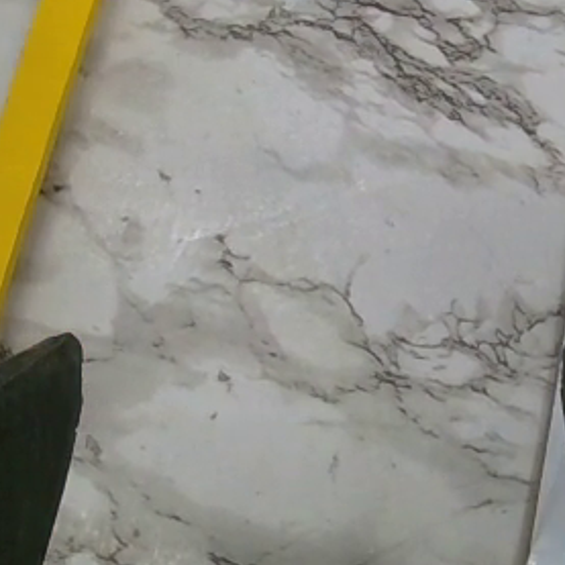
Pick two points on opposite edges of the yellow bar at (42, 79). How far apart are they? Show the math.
Real span ~ 2.1 cm
Edges: (16, 71), (70, 89)
Span in the image = sqrt((70 - 16)**2 + (89 - 71)**2) = 57 px
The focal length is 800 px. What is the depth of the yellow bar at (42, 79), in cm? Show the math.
Depth = focal length * real span / span in the image = 800 * 2.1 / 57 = 29.5 cm
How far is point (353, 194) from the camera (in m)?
0.316
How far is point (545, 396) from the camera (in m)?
0.309
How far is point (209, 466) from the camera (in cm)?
30.1
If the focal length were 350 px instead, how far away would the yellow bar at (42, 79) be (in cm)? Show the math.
Depth = focal length * real span / span in the image = 350 * 2.1 / 57 = 12.9 cm
